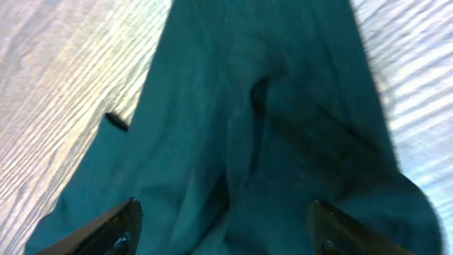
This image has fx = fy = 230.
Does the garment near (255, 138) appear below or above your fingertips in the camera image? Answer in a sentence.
The garment near (255, 138) appears above the fingertips in the camera image.
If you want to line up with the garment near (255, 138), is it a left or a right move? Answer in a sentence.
Compared with the jaws, the garment is off to the right.
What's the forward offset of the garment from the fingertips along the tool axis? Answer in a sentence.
Along the gripper's pointing direction, the garment lies ahead of the fingertips by 3 in.
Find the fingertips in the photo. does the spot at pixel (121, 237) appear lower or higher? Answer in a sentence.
The spot at pixel (121, 237) is lower in the photo.
